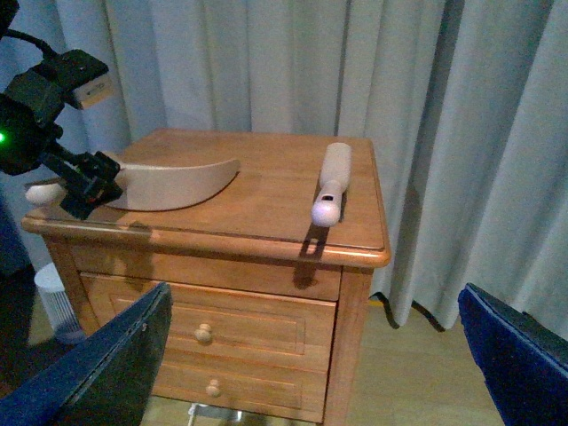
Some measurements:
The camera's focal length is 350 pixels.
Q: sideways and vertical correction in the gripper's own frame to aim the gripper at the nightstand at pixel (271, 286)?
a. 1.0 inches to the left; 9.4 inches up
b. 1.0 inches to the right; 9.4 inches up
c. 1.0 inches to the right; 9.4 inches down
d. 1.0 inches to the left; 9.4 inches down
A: d. 1.0 inches to the left; 9.4 inches down
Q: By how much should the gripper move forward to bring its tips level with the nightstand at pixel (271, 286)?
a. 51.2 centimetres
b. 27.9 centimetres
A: b. 27.9 centimetres
